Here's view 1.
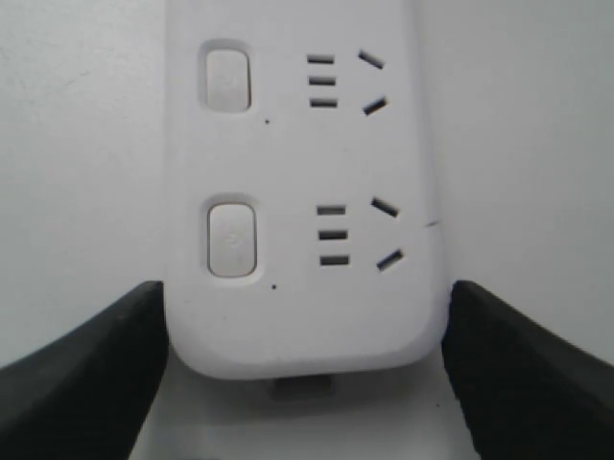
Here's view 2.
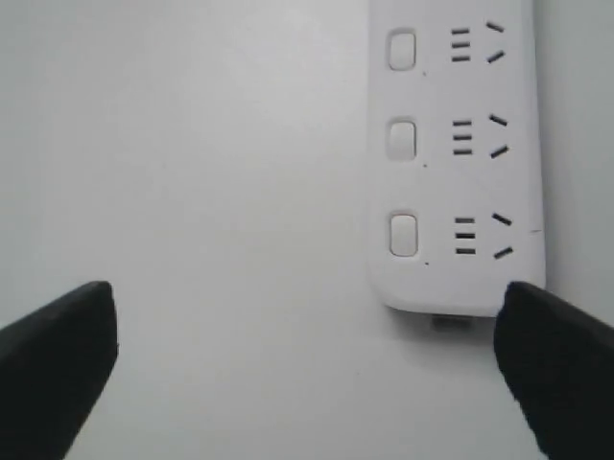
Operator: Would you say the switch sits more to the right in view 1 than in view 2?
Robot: No
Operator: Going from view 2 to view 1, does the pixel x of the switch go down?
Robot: Yes
